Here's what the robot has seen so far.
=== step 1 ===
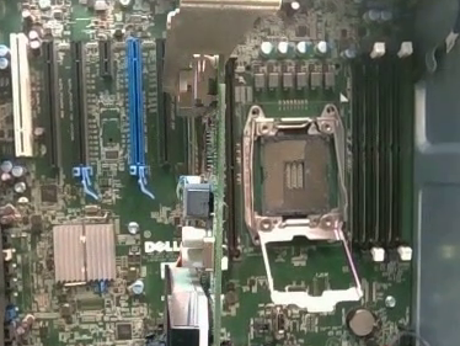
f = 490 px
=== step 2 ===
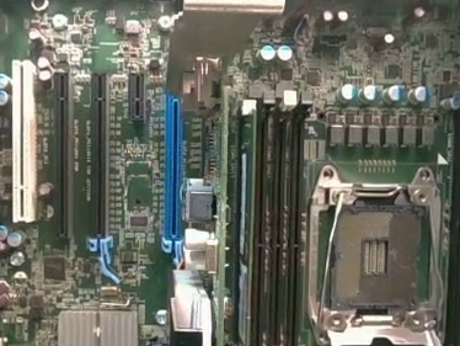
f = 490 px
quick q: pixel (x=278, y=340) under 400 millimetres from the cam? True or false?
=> True.
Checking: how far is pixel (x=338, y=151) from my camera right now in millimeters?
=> Estimated at 285 millimetres.
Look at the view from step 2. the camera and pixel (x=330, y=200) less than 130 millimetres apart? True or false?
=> False.
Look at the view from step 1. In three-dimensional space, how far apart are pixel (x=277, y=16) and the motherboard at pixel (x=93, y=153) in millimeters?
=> It comes to 168 millimetres.
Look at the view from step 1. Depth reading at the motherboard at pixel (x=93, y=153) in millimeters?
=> Approximately 348 millimetres.
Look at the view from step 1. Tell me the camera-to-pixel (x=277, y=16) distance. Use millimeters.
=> It's about 369 millimetres away.
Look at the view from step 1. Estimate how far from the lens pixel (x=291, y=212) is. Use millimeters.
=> 368 millimetres from the camera.
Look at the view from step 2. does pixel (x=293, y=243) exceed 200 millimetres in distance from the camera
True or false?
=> True.
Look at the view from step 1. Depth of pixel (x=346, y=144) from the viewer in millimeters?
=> Maybe 377 millimetres.
